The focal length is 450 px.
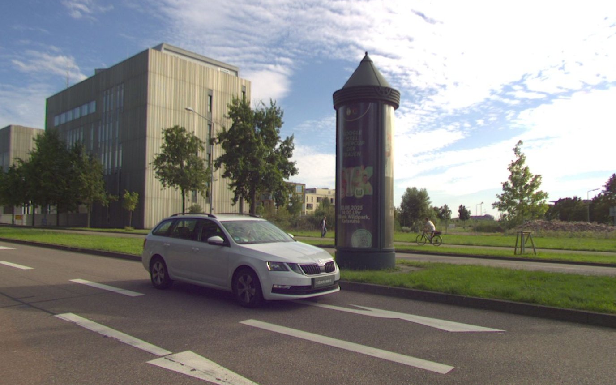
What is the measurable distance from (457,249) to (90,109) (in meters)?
65.2

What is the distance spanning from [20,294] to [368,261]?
7.14 meters

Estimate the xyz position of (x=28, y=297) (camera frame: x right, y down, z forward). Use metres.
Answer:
(-5.05, 1.84, 8.05)

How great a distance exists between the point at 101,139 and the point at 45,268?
61.5 metres

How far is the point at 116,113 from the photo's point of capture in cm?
6536

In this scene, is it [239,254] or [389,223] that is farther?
[389,223]

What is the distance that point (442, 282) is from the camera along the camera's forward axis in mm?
8047

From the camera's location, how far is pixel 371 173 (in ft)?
35.0

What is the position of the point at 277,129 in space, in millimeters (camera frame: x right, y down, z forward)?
(-2325, -4728, 34579)

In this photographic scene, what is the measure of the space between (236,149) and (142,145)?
31.3m

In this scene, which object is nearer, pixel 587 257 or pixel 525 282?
pixel 525 282

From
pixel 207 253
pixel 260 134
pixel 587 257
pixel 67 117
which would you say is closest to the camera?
pixel 207 253

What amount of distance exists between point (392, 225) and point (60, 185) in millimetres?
60888

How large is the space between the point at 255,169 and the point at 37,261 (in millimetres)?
19257

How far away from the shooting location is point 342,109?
36.7ft

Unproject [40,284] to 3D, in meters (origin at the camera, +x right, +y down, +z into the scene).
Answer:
(-5.75, 1.93, 9.59)

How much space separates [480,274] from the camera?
927 centimetres

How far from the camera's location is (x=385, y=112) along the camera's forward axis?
10772 mm

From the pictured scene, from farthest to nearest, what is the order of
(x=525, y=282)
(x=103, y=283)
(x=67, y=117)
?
(x=67, y=117) > (x=103, y=283) > (x=525, y=282)

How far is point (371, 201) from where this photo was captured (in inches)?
418

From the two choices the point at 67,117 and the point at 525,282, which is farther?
the point at 67,117

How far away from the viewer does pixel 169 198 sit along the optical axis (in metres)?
61.3

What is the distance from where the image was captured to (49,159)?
5779cm
